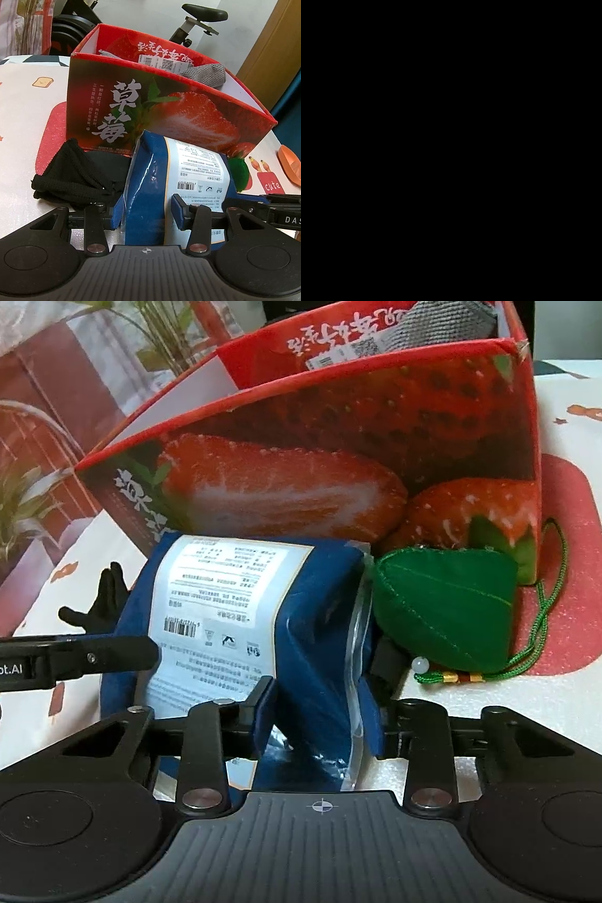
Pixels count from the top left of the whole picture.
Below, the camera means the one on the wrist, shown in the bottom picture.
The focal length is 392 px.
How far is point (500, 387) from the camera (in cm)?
11.0
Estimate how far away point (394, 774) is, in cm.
13.9
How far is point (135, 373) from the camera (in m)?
0.560
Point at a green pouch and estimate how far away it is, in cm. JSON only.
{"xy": [446, 604], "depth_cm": 15.3}
